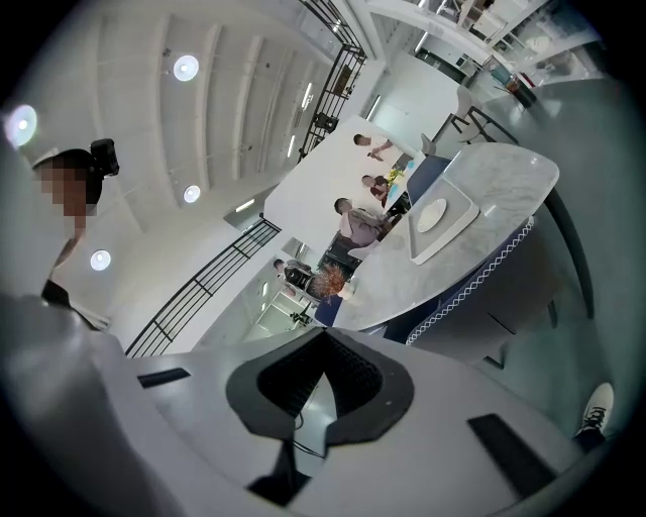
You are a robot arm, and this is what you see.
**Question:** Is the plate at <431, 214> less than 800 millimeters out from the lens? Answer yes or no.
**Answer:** Yes.

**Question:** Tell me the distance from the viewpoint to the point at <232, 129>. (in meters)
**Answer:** 4.065 meters.

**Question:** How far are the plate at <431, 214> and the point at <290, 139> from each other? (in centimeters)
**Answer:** 824.9 centimeters.

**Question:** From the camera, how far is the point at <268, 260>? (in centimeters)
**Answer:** 452.3 centimeters.

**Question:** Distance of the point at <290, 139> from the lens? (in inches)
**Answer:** 249.1 inches.

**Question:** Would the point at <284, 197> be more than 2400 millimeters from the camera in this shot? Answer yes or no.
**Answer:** Yes.

